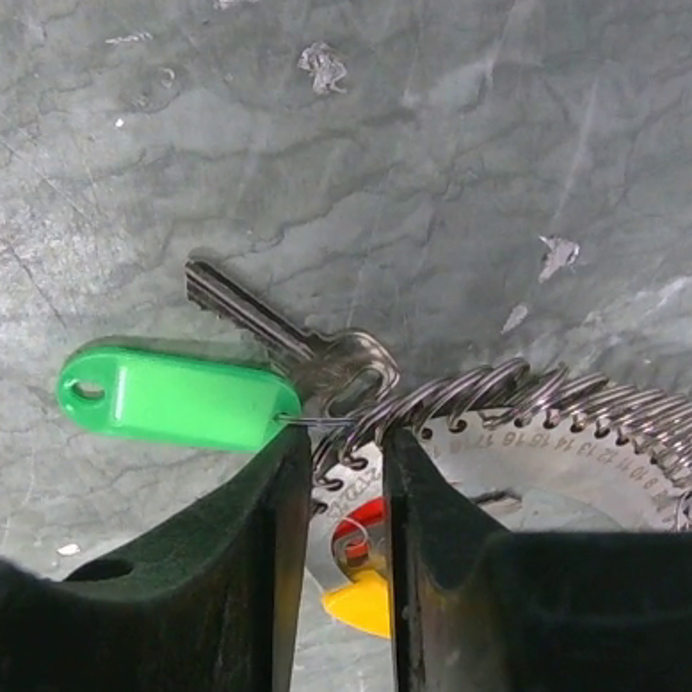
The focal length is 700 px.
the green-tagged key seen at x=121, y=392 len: 0.05 m.
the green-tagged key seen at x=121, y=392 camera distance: 0.14 m.
